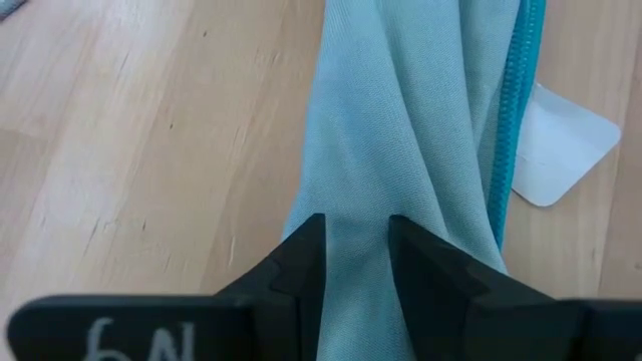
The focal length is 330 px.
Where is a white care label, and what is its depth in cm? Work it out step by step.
Pixel: (569, 136)
Edges: (531, 202), (580, 106)
Apparent size = √((580 - 531)² + (202 - 106)²) = 108 px
True size ≈ 4.2 cm
Depth = focal length × true size / apparent size = 330 × 4.2 / 108 = 12.8 cm
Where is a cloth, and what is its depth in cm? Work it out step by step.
Pixel: (404, 104)
Edges: (302, 173), (488, 184)
Apparent size = √((488 - 302)² + (184 - 173)²) = 186 px
True size ≈ 7.1 cm
Depth = focal length × true size / apparent size = 330 × 7.1 / 186 = 12.6 cm
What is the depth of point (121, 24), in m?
0.167
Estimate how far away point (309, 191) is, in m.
0.126
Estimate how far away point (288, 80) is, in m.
0.146
